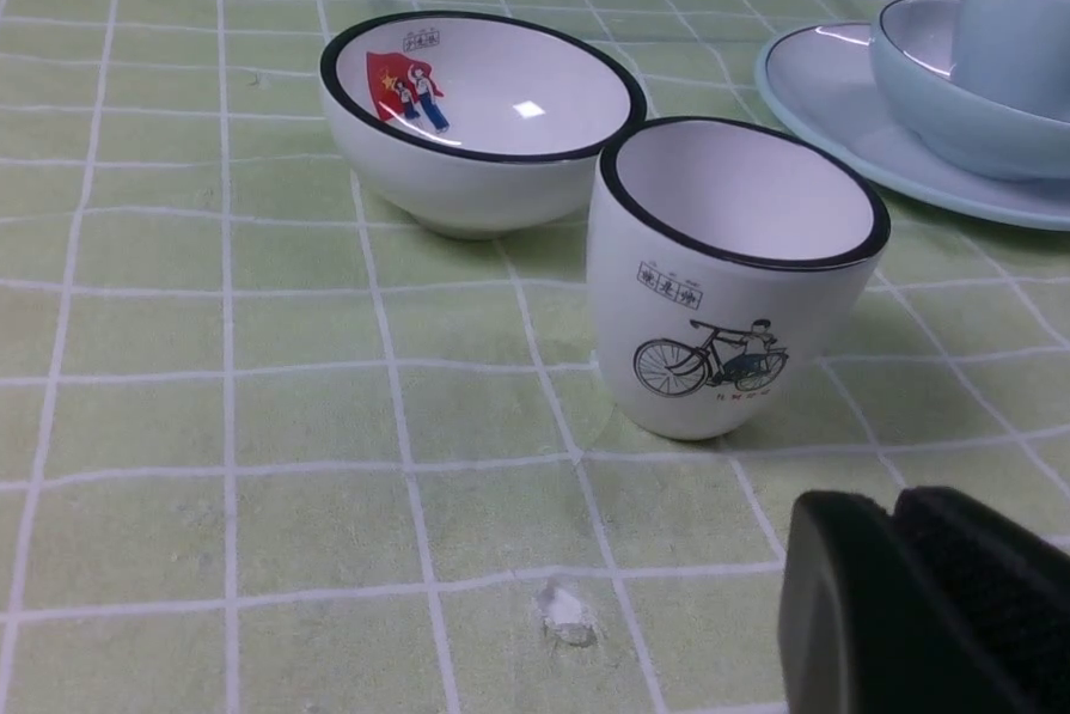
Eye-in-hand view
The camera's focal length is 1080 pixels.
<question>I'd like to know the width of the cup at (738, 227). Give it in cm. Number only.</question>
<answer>6.8</answer>
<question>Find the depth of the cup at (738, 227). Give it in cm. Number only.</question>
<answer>32.5</answer>
